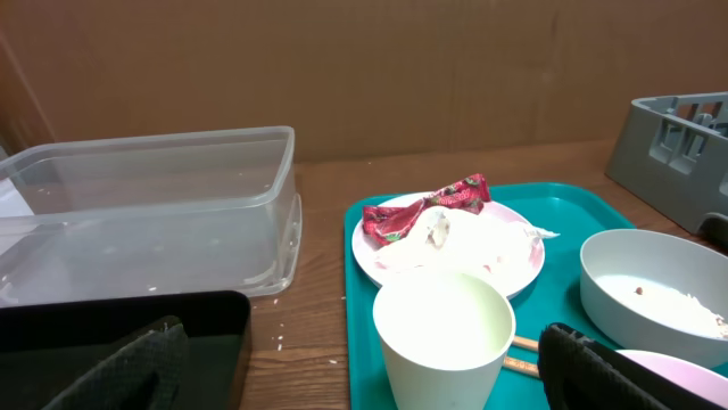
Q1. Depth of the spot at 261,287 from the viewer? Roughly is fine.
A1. Around 348 millimeters.

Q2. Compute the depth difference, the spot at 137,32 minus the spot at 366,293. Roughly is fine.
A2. 166 millimeters behind.

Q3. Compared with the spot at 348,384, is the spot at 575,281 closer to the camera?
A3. no

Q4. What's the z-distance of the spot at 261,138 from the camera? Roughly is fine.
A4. Depth: 436 millimeters.

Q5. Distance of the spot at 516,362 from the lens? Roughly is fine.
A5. Somewhere near 262 millimeters.

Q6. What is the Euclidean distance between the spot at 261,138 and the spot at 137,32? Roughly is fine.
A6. Approximately 261 millimeters.

